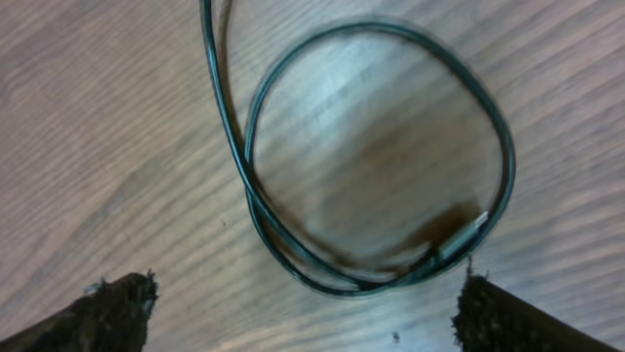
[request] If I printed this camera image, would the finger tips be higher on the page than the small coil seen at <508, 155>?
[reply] no
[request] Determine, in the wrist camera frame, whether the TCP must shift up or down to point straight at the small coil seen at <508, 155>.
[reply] up
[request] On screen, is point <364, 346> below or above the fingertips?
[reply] below
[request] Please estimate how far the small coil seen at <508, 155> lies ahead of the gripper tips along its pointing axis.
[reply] 0.064 m
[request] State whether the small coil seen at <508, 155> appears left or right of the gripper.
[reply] right
